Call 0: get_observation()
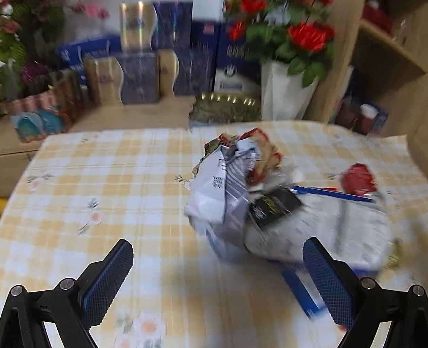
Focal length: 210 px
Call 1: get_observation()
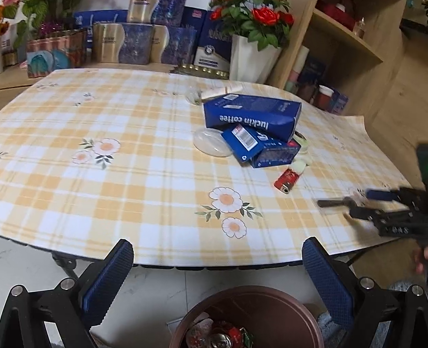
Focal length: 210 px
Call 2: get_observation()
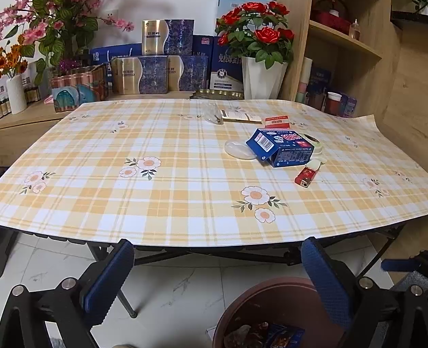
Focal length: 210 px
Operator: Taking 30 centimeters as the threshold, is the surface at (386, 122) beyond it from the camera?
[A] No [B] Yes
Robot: B
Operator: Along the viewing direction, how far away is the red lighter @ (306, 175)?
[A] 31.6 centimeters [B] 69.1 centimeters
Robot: A
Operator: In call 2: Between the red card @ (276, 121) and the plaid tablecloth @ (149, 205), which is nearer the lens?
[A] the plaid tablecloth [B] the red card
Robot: A
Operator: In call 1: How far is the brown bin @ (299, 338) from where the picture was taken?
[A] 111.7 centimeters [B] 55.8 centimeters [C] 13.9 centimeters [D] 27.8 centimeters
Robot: D
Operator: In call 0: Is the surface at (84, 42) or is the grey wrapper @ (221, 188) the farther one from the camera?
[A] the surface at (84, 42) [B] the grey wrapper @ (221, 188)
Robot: A
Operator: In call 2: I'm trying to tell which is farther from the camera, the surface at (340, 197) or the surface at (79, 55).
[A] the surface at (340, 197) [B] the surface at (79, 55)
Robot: B
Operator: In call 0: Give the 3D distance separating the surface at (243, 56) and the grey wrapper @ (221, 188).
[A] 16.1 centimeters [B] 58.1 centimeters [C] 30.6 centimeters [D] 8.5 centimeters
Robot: B
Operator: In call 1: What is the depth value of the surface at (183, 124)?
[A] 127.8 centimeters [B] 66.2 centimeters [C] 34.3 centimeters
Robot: C
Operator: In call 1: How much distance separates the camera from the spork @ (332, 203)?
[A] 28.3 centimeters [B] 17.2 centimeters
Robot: A
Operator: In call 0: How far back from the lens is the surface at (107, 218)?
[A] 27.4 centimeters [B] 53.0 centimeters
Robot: A
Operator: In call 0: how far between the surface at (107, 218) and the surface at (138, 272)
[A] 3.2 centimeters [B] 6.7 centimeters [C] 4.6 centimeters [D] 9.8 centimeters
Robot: D
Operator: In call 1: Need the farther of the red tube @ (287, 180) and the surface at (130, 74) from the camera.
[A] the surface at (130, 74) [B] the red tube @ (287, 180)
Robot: A
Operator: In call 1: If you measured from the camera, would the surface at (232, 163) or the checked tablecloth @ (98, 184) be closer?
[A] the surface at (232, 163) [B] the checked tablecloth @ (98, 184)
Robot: B
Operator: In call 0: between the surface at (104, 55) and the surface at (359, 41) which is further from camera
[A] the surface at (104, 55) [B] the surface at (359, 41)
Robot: B
